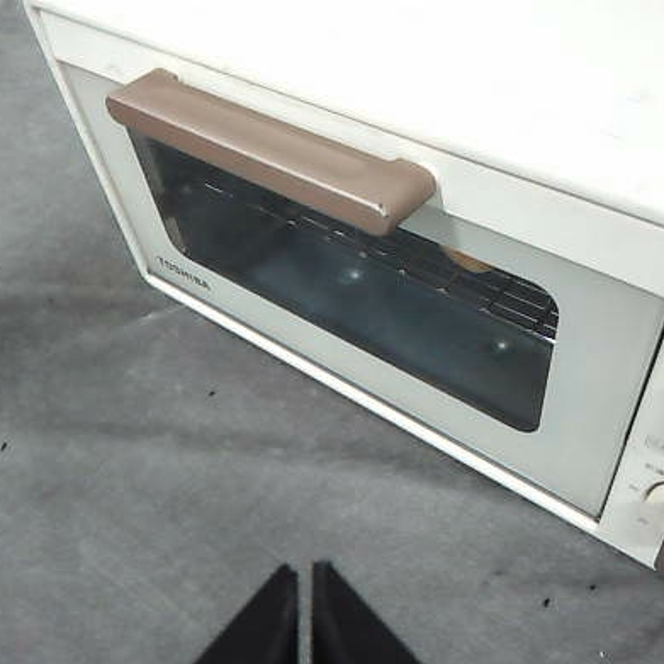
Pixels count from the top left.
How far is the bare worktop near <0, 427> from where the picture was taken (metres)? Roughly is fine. 0.46 metres.
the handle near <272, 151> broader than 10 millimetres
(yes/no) Yes.
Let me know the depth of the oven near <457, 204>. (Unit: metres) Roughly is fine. 0.25 metres.
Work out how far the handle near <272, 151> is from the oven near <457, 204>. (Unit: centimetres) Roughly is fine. 7 centimetres.
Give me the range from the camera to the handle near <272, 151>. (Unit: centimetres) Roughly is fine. 27 centimetres.
